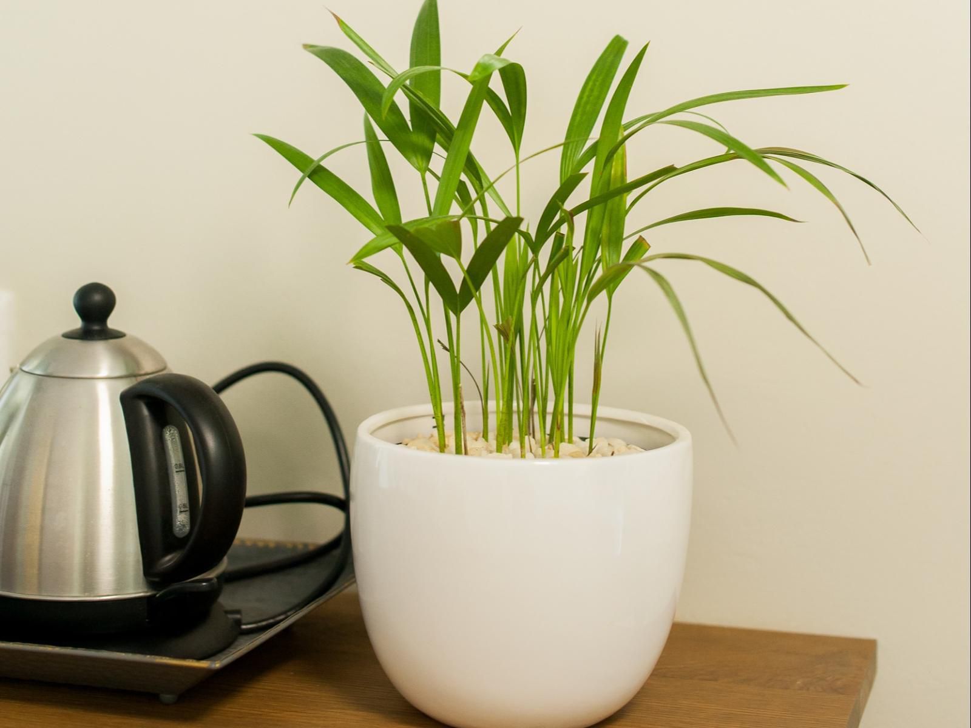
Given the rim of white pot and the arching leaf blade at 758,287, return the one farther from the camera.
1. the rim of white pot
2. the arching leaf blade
1. the rim of white pot
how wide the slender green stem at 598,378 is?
0.003 meters.
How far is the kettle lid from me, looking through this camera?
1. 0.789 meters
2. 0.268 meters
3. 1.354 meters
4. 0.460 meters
1. 0.789 meters
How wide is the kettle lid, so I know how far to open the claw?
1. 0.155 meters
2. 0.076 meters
2. 0.076 meters
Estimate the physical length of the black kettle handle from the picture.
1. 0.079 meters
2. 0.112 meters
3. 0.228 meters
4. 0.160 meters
2. 0.112 meters
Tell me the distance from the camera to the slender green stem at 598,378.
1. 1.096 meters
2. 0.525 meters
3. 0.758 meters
3. 0.758 meters
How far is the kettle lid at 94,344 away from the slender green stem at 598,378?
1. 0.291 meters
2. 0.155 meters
1. 0.291 meters
